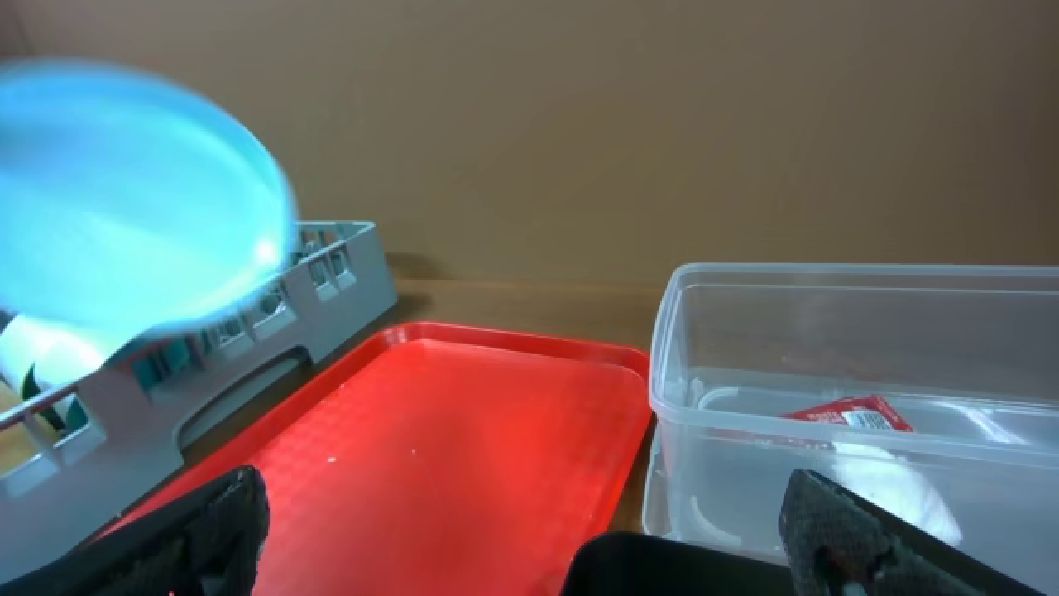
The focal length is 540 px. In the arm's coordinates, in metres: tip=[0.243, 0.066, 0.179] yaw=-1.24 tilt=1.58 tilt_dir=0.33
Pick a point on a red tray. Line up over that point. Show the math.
Red tray: pixel (442, 457)
Spot straight below the gripper: below the picture
Gap right in the picture ≈ -0.082 m
Gap up in the picture ≈ 0.233 m
Picture right, in the arm's axes = (cos(yaw), sin(yaw)) = (cos(-1.24), sin(-1.24)) = (0.325, -0.946)
Picture up, in the arm's axes = (-sin(yaw), cos(yaw)) = (0.946, 0.325)
Move = gap right × picture right + gap up × picture up = -0.082 × (0.325, -0.946) + 0.233 × (0.946, 0.325) = (0.194, 0.153) m
New position = tip + move = (0.243, 0.066) + (0.194, 0.153) = (0.437, 0.219) m
Distance to move = √(0.194² + 0.153²) = 0.247 m
Lined up already (within 0.02 m)? 0.247 ≥ 0.02, so no
